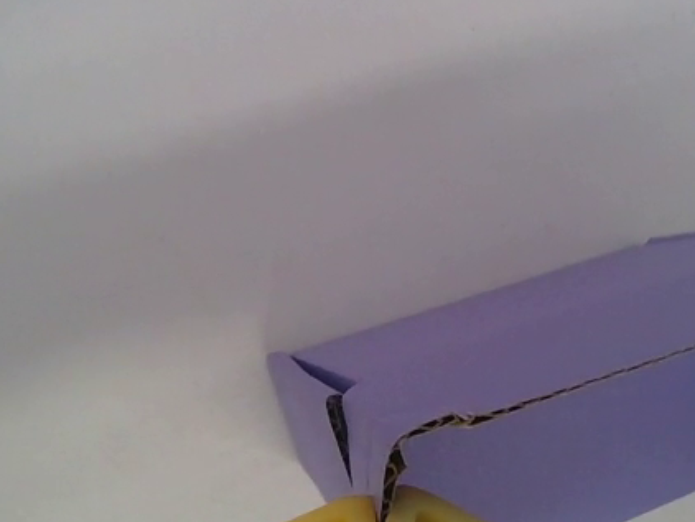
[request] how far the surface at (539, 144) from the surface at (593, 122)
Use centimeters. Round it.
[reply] 3 centimeters
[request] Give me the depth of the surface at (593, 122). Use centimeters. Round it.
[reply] 25 centimeters
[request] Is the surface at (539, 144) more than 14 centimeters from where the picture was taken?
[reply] yes
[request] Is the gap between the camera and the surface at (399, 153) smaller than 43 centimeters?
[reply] yes
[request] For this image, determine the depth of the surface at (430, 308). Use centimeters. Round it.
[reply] 23 centimeters
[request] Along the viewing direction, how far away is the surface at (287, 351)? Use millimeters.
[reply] 217 millimeters
